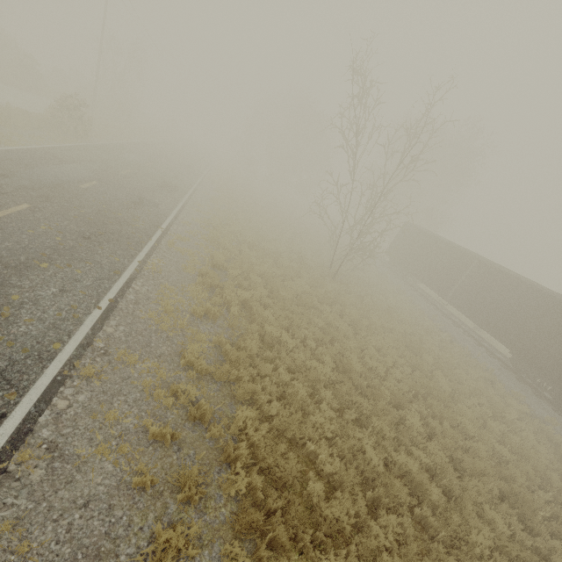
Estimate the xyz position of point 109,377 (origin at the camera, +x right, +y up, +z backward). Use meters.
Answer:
(-3.36, -1.88, -5.50)

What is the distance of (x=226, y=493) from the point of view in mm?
4543

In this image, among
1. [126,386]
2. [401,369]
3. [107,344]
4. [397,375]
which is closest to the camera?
[126,386]

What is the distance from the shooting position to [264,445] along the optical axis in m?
5.39

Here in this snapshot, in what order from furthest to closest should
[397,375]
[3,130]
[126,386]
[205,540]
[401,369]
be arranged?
[3,130], [401,369], [397,375], [126,386], [205,540]

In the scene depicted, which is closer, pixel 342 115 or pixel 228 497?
pixel 228 497

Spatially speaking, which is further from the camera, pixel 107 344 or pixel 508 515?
pixel 508 515

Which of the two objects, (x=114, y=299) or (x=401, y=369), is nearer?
(x=114, y=299)

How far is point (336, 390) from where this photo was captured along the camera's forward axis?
26.6ft

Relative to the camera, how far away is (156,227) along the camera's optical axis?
40.3ft

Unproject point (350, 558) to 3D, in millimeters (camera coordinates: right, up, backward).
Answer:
(1142, -4533, -4598)

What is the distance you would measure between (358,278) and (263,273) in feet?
30.5

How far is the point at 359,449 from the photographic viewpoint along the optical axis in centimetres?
639

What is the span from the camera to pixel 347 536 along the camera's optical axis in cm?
511

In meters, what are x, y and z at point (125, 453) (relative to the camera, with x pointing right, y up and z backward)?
(-2.49, -2.76, -4.50)

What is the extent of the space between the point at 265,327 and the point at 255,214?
16.9 meters

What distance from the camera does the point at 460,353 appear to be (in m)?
15.8

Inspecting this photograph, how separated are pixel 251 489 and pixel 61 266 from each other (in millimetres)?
6922

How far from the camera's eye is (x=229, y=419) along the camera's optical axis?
19.5ft

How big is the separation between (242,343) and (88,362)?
3.68 metres

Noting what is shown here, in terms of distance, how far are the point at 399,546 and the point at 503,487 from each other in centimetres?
461

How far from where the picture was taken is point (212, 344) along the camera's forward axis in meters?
7.56
